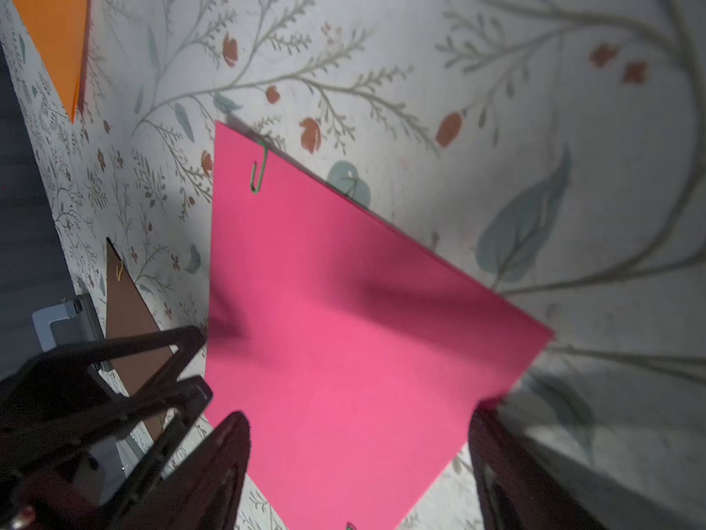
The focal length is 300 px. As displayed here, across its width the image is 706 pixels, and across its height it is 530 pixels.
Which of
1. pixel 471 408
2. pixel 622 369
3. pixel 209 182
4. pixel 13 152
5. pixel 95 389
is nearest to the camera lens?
pixel 622 369

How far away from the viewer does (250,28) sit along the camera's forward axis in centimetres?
11.4

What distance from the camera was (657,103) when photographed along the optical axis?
0.175ft

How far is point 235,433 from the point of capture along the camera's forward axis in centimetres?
8.5

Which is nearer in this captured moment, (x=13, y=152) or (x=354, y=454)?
(x=354, y=454)

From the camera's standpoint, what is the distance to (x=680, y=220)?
55mm

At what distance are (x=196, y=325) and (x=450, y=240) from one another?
0.642 ft

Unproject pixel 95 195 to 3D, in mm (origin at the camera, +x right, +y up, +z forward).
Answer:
(-244, 62, 290)

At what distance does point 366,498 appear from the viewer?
139 mm

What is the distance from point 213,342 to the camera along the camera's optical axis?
0.659 ft

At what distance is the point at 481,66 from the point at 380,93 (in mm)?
29

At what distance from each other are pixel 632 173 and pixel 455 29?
0.05 metres

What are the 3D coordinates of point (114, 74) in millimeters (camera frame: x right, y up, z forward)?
(-158, 118, 200)

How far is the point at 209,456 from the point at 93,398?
16.8 centimetres

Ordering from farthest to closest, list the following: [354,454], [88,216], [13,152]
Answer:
[13,152]
[88,216]
[354,454]

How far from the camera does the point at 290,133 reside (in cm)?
11.4

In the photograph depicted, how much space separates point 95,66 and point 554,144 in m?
0.29

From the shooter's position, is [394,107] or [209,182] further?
[209,182]

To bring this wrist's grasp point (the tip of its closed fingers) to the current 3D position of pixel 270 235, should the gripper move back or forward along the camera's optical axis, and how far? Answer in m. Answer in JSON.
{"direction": "forward", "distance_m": 0.040}

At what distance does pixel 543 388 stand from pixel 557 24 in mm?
81

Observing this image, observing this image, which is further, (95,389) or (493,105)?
(95,389)

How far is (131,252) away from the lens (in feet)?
0.87

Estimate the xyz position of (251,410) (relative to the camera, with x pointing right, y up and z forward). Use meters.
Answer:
(-0.063, -0.085, 0.191)

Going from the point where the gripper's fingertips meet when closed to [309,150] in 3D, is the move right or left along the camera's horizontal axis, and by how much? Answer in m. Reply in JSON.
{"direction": "left", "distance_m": 0.020}

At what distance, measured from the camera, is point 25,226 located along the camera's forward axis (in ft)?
1.52

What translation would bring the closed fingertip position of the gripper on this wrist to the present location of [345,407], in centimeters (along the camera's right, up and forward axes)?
(-0.7, -0.9, 3.7)

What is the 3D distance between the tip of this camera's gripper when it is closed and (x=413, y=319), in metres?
0.04
